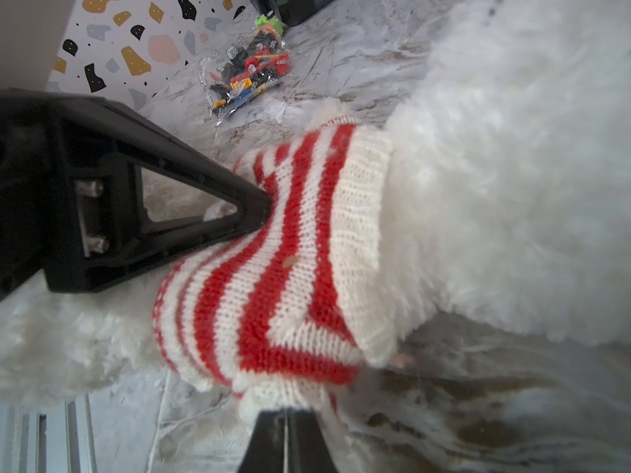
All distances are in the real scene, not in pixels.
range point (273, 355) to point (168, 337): 1.9 inches
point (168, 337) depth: 4.0 inches
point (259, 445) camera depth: 2.5 inches
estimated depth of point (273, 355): 3.3 inches
